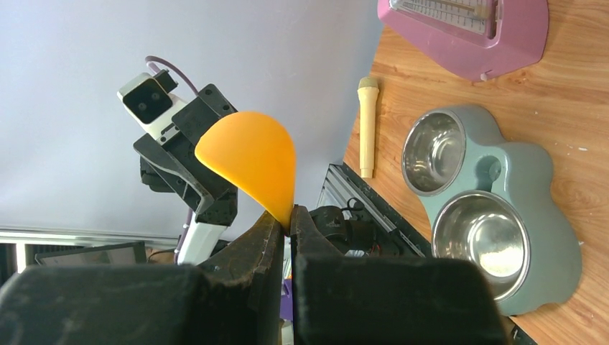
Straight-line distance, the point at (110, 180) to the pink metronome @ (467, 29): 822 millimeters.
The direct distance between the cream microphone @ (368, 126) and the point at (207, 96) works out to 446 millimeters.
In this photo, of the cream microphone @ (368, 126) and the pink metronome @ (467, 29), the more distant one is the cream microphone.
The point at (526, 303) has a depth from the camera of 327 millimeters.
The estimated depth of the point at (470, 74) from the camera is 442 millimeters.
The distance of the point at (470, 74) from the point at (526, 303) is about 304 millimeters.
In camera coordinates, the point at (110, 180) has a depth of 778 millimeters.
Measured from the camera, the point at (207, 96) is 333 millimeters away.
